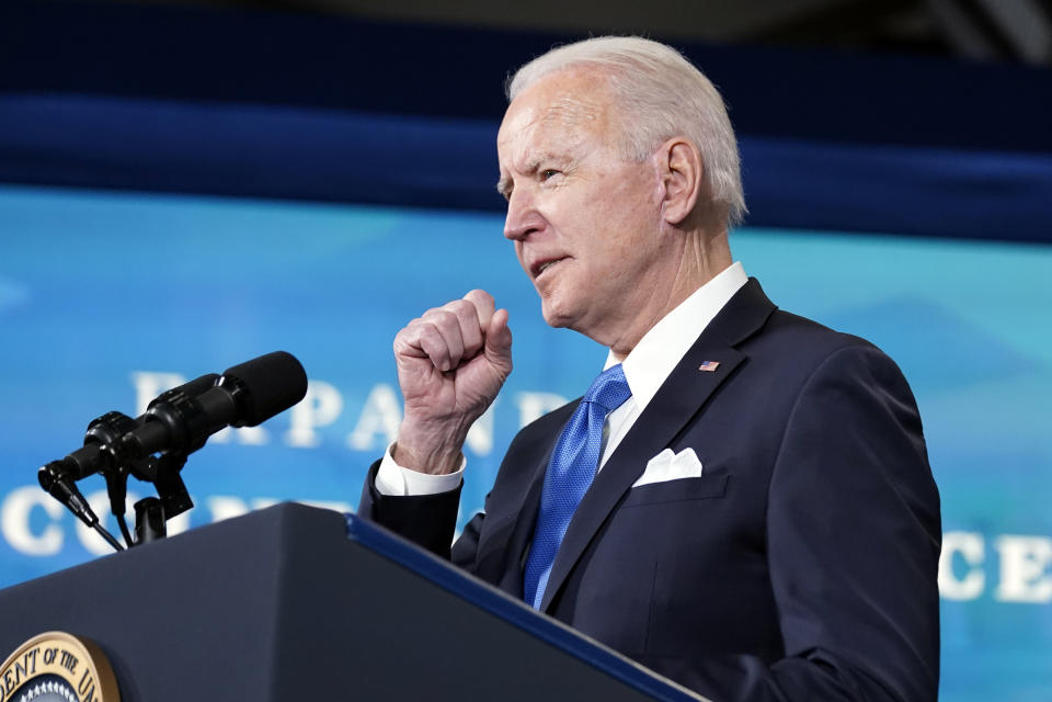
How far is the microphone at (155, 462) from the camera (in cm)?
465.3
